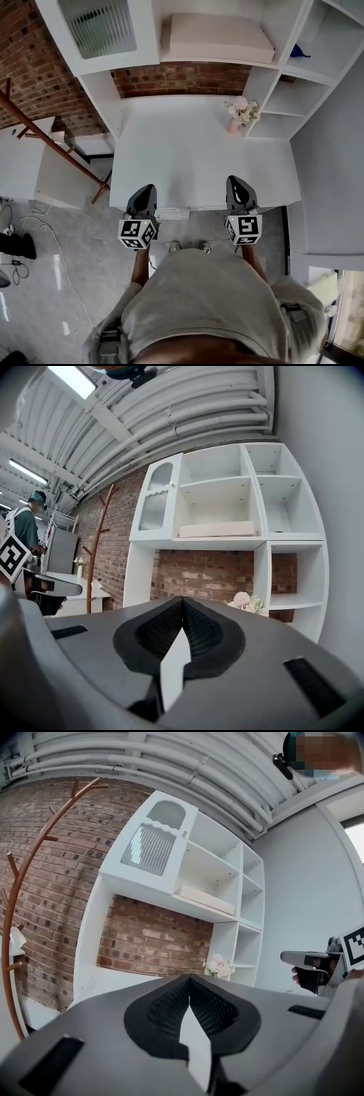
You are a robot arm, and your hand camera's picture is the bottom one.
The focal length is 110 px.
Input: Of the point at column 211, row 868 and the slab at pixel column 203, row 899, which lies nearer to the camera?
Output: the slab at pixel column 203, row 899
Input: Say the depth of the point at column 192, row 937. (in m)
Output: 0.813 m
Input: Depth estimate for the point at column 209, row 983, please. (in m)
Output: 0.084 m
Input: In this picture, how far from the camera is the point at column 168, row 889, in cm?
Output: 44.1 cm
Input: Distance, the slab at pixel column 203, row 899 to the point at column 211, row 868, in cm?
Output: 30.3 cm
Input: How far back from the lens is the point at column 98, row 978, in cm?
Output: 47.8 cm
